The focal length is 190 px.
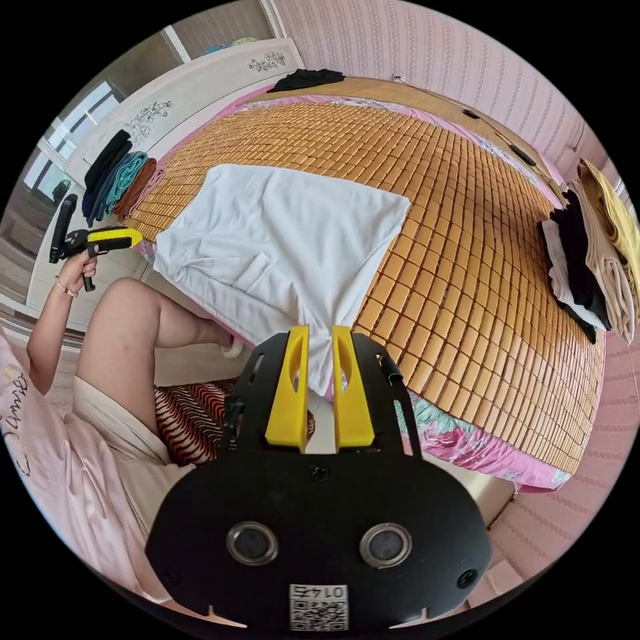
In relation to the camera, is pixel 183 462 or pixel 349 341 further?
pixel 183 462

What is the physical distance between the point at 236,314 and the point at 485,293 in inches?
16.09

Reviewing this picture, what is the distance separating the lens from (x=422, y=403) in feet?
0.735

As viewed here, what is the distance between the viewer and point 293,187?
0.310 meters

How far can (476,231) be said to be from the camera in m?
0.255

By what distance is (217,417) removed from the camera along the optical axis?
364 mm

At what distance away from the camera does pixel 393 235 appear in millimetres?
251

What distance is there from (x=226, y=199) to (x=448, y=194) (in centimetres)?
49.0

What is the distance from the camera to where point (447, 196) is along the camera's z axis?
281mm

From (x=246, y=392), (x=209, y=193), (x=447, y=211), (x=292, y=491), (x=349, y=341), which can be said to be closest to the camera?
(x=292, y=491)

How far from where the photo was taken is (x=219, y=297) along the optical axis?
28.7 cm

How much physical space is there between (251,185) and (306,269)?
0.896 feet

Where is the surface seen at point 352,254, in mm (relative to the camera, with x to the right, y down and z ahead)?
(48, -108, 269)

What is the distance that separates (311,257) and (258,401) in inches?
9.89

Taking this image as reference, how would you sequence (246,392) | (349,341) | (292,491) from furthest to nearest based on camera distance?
(349,341)
(246,392)
(292,491)

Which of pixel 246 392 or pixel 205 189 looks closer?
pixel 246 392

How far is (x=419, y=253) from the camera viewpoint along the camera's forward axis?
0.260m

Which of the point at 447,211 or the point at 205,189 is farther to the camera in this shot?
the point at 205,189

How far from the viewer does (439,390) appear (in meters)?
0.220

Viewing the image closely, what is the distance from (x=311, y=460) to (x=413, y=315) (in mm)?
244

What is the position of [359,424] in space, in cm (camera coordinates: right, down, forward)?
(1.4, 3.6, 6.2)

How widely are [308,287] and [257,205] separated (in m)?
0.225

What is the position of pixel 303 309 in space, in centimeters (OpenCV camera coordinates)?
(-2.4, -2.2, 25.3)
